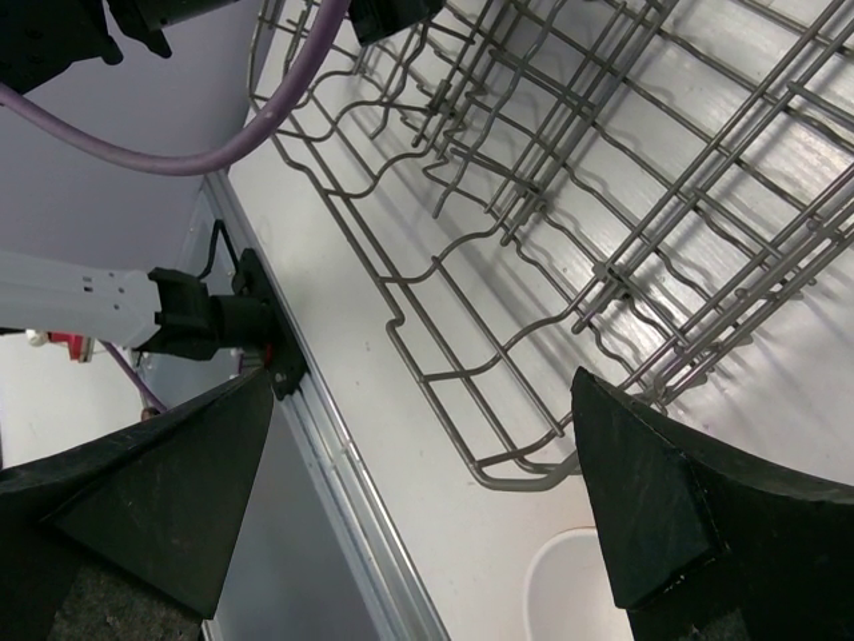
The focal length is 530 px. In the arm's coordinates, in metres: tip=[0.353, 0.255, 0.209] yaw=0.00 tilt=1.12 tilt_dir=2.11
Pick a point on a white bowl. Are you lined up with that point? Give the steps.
White bowl: at (570, 606)
Where the gripper would land, going straight down: (687, 355)
Error right in the image ≈ -0.055 m
Error up in the image ≈ -0.145 m
Image right, in the arm's axes = (cos(yaw), sin(yaw)) = (cos(0.00), sin(0.00)) = (1.000, 0.000)
Image up, in the arm's axes = (-sin(yaw), cos(yaw)) = (0.000, 1.000)
Move = error right × image right + error up × image up = -0.055 × (1.000, 0.000) + (-0.145) × (0.000, 1.000) = (-0.055, -0.145) m
New position = tip + move = (0.353, 0.255) + (-0.055, -0.145) = (0.298, 0.110) m
Length of the move = √((-0.055)² + (-0.145)²) = 0.155 m
Lined up (within 0.02 m)? 0.155 ≥ 0.02, so no
